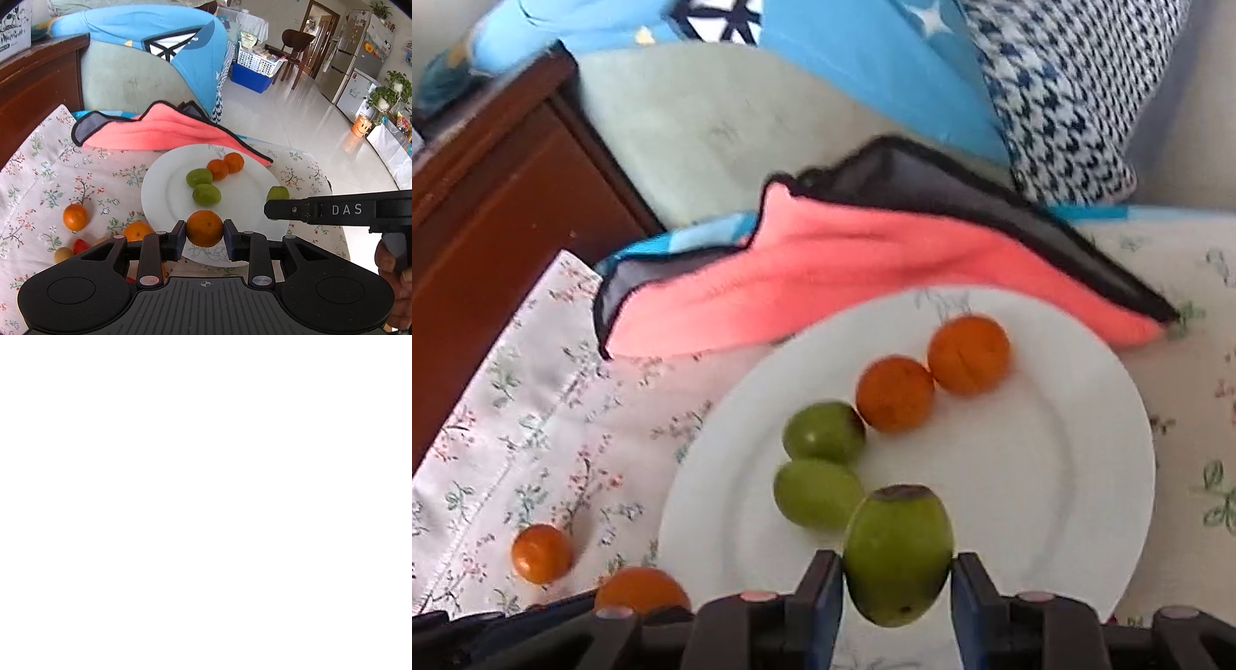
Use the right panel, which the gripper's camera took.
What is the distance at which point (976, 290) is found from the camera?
0.29 m

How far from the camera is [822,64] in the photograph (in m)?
0.35

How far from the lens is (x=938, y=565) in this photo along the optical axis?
0.430ft

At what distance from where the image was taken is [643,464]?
0.34 metres

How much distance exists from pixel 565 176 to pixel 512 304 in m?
0.11

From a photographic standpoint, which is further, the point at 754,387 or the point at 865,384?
the point at 754,387

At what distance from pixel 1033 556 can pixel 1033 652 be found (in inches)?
5.00

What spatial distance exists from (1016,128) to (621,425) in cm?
30.2

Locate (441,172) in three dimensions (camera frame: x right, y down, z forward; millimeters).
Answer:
(-266, -119, 393)

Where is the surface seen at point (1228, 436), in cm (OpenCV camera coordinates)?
(14.6, 3.4, 20.6)

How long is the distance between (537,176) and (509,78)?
0.267 ft

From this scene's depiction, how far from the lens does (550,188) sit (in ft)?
1.58

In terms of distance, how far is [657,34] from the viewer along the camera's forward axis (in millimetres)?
388

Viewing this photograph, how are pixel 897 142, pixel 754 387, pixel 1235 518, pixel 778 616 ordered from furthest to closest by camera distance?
1. pixel 897 142
2. pixel 754 387
3. pixel 1235 518
4. pixel 778 616

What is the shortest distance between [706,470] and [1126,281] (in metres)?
0.20

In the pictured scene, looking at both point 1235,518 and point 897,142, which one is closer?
point 1235,518

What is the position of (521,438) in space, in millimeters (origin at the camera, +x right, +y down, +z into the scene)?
(-211, 65, 419)

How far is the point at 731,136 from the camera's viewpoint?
442 millimetres

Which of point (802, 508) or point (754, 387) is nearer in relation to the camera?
point (802, 508)

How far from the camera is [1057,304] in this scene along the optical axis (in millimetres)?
267

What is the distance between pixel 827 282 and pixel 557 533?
19.0 cm

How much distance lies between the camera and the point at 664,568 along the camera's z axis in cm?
26.4

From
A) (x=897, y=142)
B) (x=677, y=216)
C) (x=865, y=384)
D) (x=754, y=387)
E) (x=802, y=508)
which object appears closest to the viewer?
(x=802, y=508)
